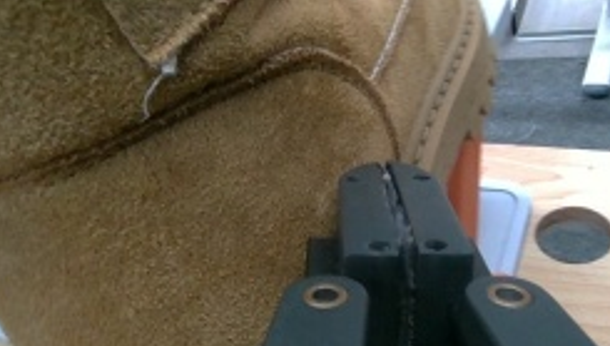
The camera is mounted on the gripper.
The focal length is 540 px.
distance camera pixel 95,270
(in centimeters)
13.0 centimeters
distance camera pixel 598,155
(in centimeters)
39.7 centimeters
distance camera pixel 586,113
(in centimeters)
131.6 centimeters
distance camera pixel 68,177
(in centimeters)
12.2 centimeters
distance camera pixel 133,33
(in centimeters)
11.3 centimeters
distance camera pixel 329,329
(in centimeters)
6.4 centimeters
